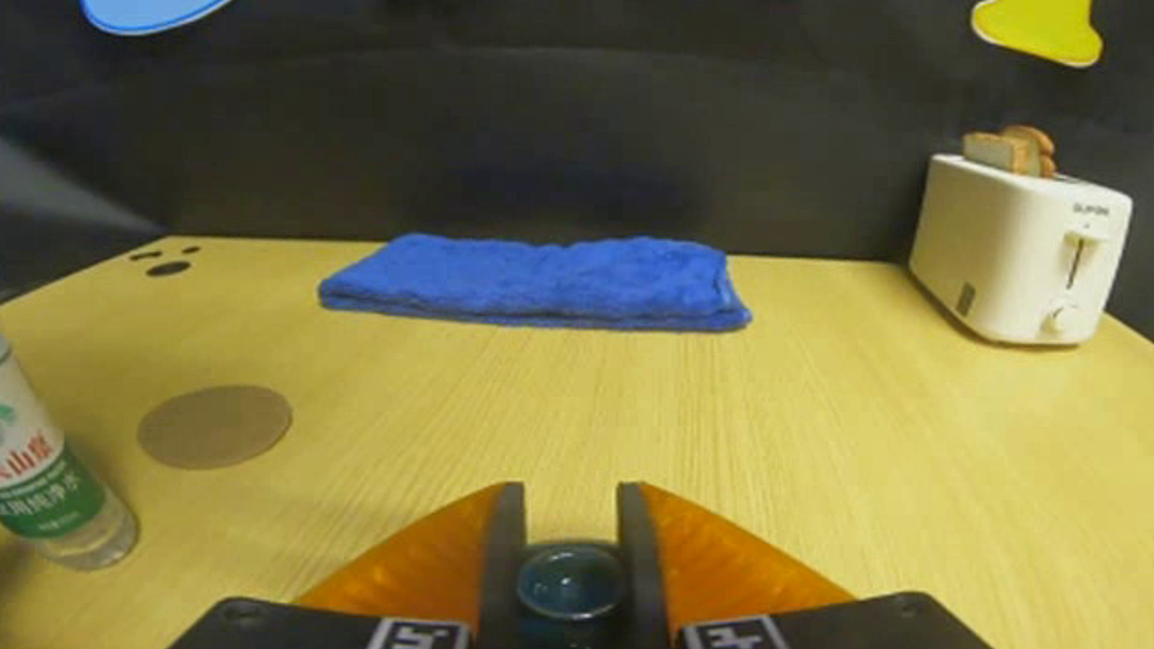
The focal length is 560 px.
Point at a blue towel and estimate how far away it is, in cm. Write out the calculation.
Location: (642, 280)
Opposite edges: (331, 275), (730, 285)
Apparent span = √((730 - 331)² + (285 - 275)²) = 399 px
Actual span ≈ 32.7 cm
Distance from the camera = focal length × actual span / apparent span = 560 × 32.7 / 399 = 45.9 cm
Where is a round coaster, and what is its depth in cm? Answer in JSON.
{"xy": [208, 427], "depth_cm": 26.0}
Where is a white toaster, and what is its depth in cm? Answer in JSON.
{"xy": [1017, 234], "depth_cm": 30.3}
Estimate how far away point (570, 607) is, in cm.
9.8
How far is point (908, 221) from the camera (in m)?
0.487
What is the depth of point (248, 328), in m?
0.383
